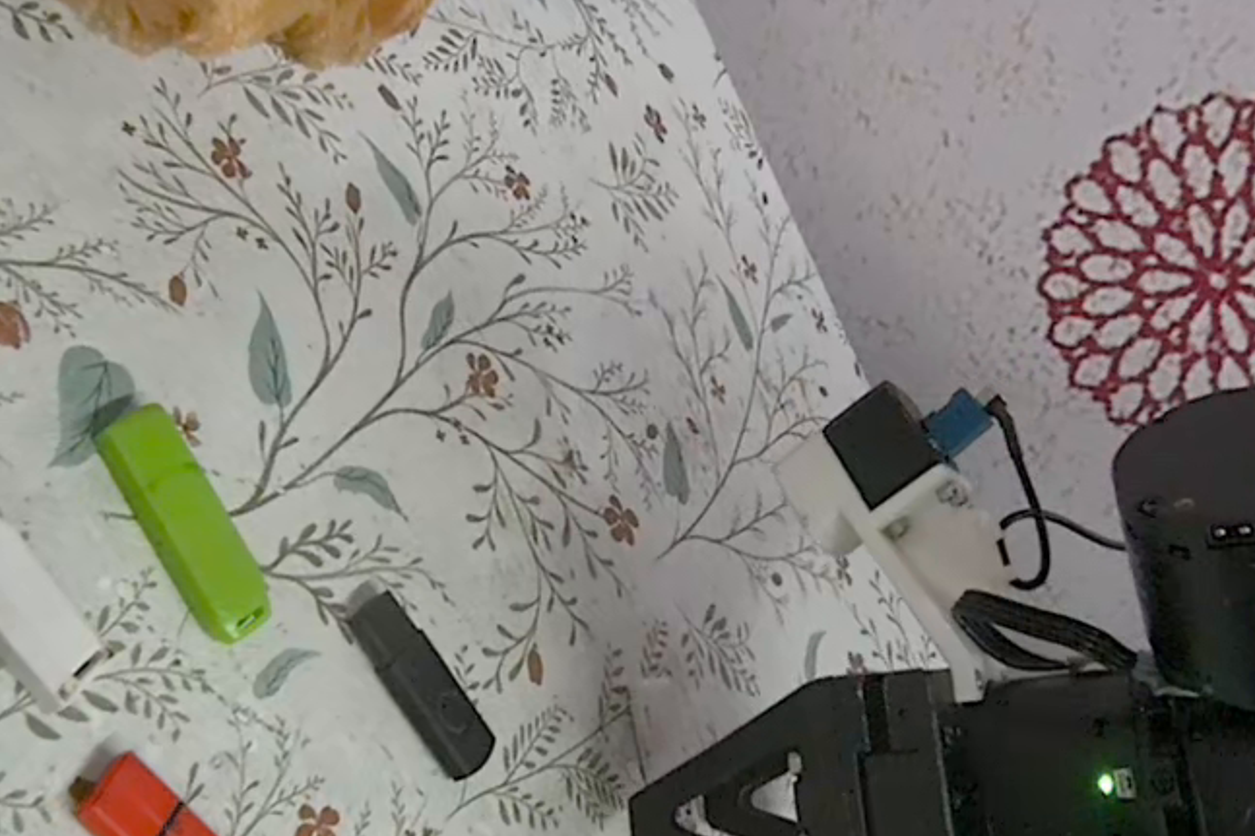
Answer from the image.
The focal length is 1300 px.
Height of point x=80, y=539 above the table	0.000m.
